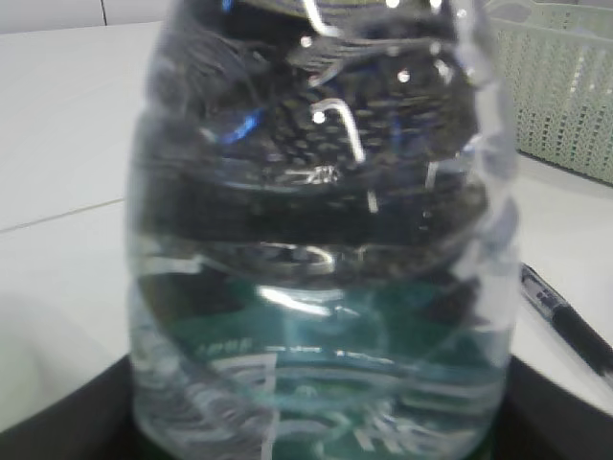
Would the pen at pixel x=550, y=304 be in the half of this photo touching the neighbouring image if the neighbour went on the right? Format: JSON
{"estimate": "yes"}

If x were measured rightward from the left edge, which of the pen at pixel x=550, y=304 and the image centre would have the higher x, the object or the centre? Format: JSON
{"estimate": "the object"}

